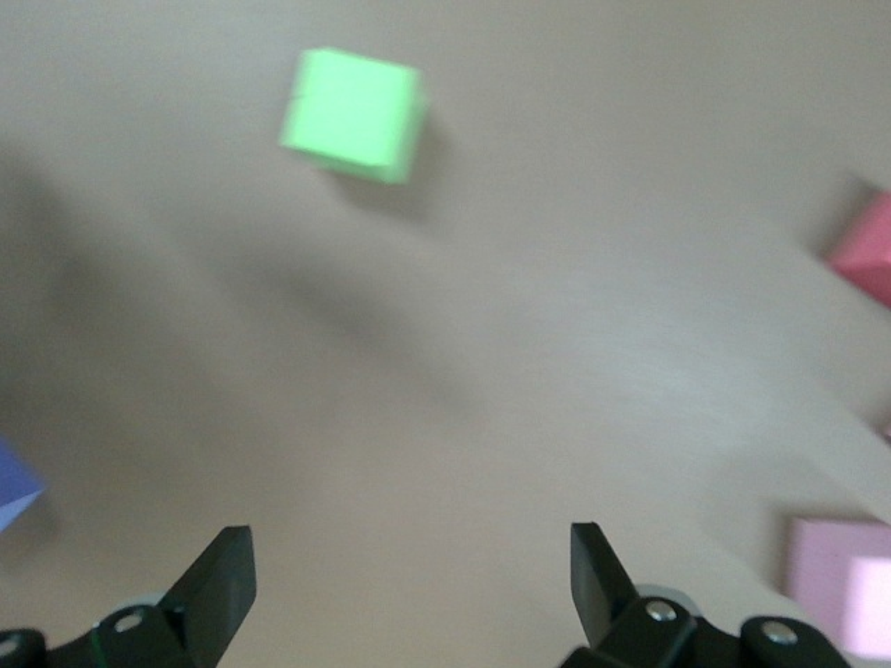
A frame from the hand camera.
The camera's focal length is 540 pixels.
Robot, how far forward along the approach axis is the purple block seen at (833,555) from your fingertips? Round it. Answer: Estimated 0.17 m.
L/R offset to the deep pink block seen at (861,258) from the tips? Round it. Answer: It's 0.27 m to the right.
Along the direction of approach, how far does the deep pink block seen at (861,258) lie ahead of the tips? Round it. Answer: Around 0.18 m to go.
Sideways, where's the purple block seen at (833,555) compared to the fingertips? Round it. Answer: Around 0.26 m to the right.
In the wrist-mounted camera's picture, how far above or below the tool's aim does the purple block seen at (833,555) appear? Round it. Answer: It's 0.10 m down.
